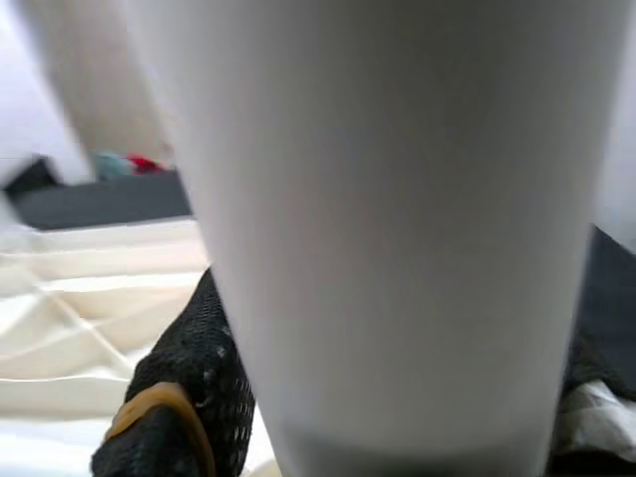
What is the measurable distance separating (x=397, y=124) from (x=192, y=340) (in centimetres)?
4.6

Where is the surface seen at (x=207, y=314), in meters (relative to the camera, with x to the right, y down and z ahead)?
(-0.018, 0.014, 0.067)

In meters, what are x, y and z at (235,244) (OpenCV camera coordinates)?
(-0.011, 0.002, 0.058)

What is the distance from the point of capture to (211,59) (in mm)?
45

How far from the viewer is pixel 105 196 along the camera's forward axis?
81.2 cm

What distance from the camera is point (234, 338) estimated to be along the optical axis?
64 millimetres

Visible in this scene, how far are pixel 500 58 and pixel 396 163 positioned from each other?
0.015 metres

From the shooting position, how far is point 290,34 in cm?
4.1

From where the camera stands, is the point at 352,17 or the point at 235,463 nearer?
the point at 352,17

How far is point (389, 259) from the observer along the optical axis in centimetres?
5.1

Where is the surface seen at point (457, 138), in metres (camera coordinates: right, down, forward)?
(0.016, -0.011, 0.044)

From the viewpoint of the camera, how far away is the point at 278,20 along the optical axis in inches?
1.62

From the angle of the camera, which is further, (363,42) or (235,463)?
(235,463)

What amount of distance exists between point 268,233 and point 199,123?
16 millimetres

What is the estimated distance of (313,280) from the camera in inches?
2.13

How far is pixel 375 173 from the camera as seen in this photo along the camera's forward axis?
0.153ft

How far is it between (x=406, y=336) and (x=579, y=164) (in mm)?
32

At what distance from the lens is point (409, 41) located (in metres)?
0.040
